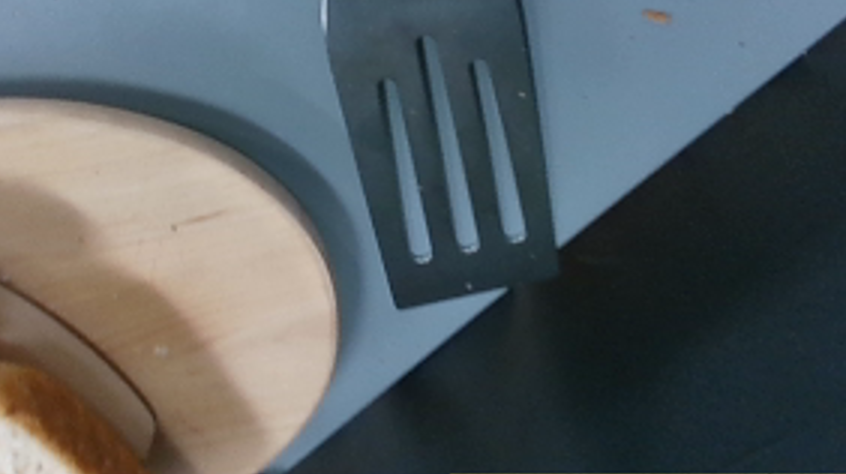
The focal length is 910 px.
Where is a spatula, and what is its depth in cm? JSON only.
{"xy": [427, 37], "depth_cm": 19.9}
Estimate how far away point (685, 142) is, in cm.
21.6
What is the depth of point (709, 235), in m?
0.424
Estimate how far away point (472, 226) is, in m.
0.221
